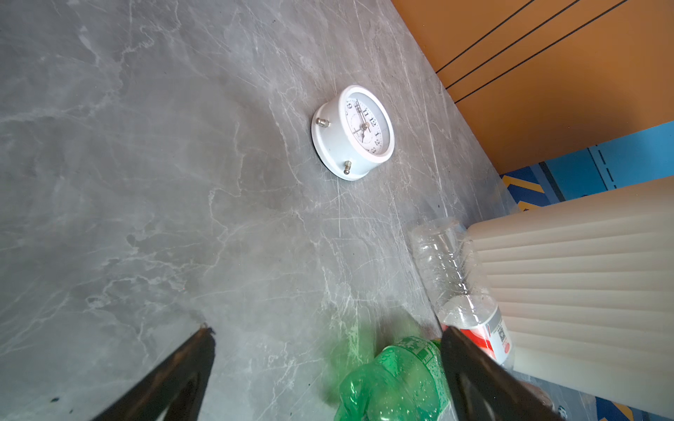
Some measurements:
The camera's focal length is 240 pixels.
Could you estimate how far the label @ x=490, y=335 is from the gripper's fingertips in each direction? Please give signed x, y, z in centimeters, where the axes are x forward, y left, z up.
(16.8, -18.0, -8.3)

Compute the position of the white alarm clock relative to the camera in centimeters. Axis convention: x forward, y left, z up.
(24.0, -2.4, 7.3)

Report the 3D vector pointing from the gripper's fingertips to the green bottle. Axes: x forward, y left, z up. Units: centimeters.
(8.1, -5.1, -7.5)

